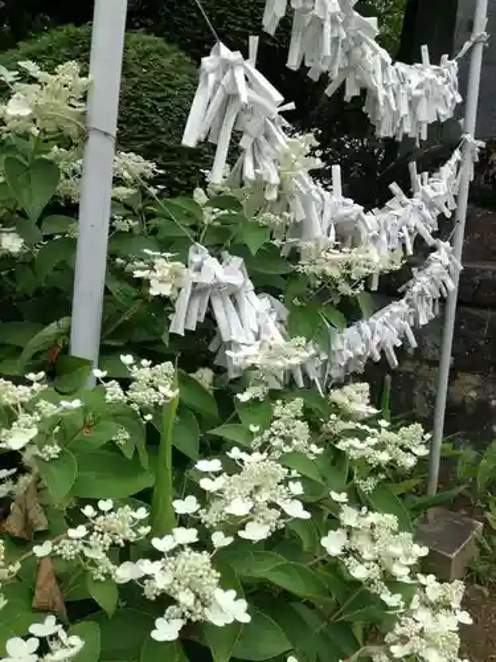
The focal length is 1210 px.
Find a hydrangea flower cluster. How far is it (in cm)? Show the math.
Position in the image: (184, 585)
Edges: (140, 559), (245, 622)
Apparent size = sqrt((245 - 140)^2 + (622 - 559)^2) = 122 px
True size: about 14.4 cm
Depth = focal length * true size / apparent size = 1210 * 14.4 / 122 = 142.8 cm
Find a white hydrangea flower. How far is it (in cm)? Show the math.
Position in the image: (374, 550)
Edges: (339, 518), (410, 581)
Apparent size = sqrt((410 - 339)^2 + (581 - 518)^2) = 95 px
True size: about 13.4 cm
Depth = focal length * true size / apparent size = 1210 * 13.4 / 95 = 170.7 cm
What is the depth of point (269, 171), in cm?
183.0
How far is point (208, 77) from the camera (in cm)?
177.9
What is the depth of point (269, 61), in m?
3.949
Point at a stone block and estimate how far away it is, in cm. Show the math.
Position in the image: (449, 543)
Edges: (443, 509), (453, 579)
Apparent size = sqrt((453 - 443)^2 + (579 - 509)^2) = 71 px
True size: about 17.5 cm
Depth = focal length * true size / apparent size = 1210 * 17.5 / 71 = 298.2 cm
